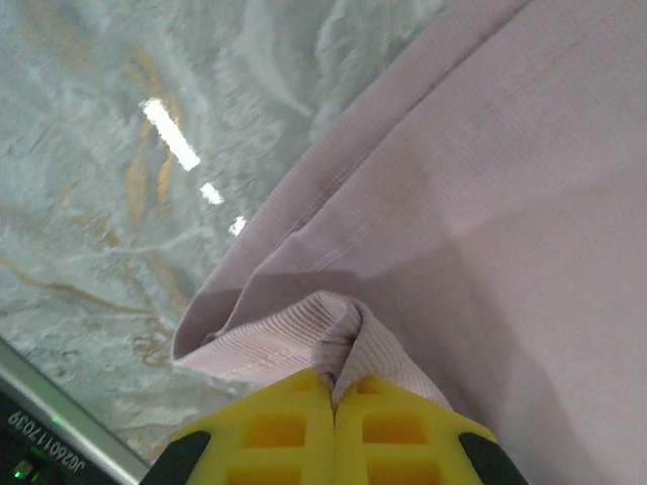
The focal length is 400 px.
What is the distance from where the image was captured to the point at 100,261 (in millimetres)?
146

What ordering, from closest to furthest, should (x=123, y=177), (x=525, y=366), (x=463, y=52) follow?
1. (x=463, y=52)
2. (x=123, y=177)
3. (x=525, y=366)

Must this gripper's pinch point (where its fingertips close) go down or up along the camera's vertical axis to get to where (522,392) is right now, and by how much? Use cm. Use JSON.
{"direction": "down", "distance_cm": 2.6}

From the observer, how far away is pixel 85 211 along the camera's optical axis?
0.450 ft

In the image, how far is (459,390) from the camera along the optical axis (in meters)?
0.161

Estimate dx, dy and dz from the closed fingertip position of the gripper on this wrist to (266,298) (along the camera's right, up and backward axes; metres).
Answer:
(-0.023, 0.015, -0.048)

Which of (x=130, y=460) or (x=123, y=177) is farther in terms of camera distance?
(x=130, y=460)

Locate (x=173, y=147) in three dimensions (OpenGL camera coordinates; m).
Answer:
(-0.050, 0.031, -0.126)

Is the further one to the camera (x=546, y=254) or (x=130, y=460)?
(x=130, y=460)

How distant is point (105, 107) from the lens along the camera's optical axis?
4.77 inches

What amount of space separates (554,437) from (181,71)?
20.1 centimetres

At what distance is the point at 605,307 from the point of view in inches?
5.53

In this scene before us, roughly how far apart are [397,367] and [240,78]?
0.092 m

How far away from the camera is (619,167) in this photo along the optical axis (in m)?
0.121

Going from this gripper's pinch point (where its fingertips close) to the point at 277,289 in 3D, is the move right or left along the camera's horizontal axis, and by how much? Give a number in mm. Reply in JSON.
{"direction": "left", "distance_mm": 19}

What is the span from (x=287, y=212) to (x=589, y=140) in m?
0.095

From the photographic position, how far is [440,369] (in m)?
0.156

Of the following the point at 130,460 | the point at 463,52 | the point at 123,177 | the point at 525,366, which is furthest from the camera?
the point at 130,460

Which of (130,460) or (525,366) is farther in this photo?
(130,460)

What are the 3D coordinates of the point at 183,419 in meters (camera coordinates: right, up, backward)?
(-0.068, -0.083, -0.184)

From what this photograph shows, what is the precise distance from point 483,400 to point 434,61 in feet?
0.433

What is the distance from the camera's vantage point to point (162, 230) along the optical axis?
0.140 metres

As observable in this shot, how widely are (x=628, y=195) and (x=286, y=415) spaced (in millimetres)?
124

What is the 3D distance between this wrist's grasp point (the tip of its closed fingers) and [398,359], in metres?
0.017

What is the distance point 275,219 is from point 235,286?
0.099 feet

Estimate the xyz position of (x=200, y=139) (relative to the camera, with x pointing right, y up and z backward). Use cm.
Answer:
(-4.0, 3.3, -12.5)

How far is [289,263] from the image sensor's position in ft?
0.450
